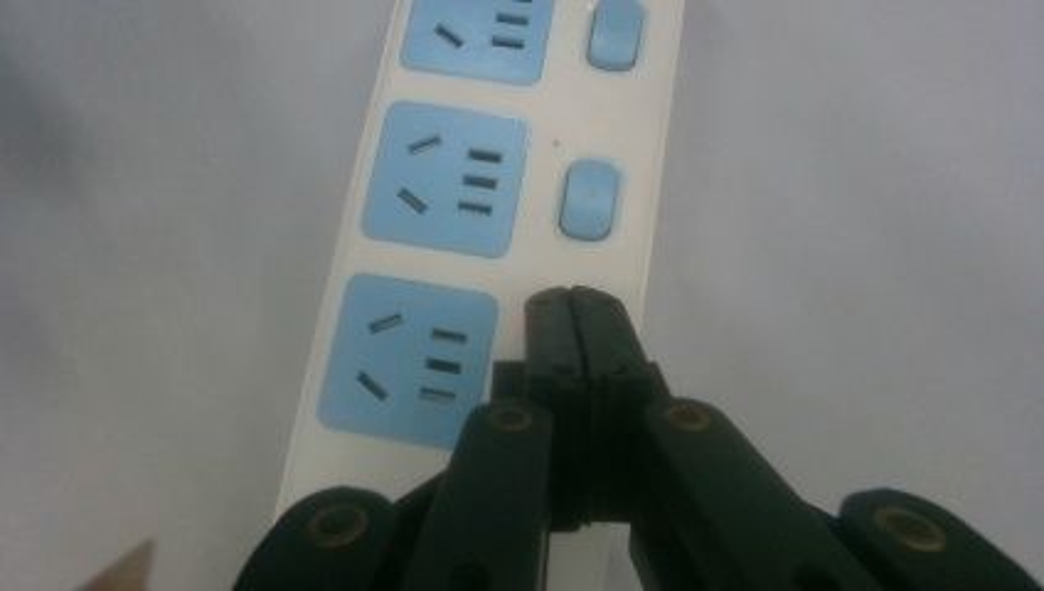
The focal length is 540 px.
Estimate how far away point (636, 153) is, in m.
0.122
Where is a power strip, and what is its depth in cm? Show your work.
Location: (505, 190)
Endpoints: (343, 226), (644, 291)
Size in pixels = √((644 - 343)² + (291 - 226)²) = 308 px
Real size ≈ 6.9 cm
Distance from the camera = focal length · real size / size in pixels = 540 · 6.9 / 308 = 12.1 cm
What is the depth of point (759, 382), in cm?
14.2
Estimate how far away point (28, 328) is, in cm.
14.7
